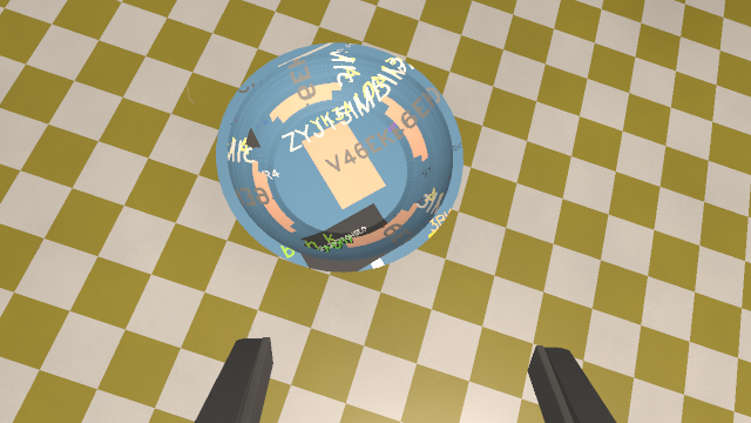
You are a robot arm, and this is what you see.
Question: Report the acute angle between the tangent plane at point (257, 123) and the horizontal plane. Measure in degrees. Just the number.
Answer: 52

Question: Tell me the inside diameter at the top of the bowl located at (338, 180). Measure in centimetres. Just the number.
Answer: 8.1

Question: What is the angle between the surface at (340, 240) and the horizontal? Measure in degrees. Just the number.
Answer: 47

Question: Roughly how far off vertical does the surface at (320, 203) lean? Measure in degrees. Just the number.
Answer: 90

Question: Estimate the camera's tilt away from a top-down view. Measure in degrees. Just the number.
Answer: 17

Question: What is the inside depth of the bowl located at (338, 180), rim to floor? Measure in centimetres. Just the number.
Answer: 1.9

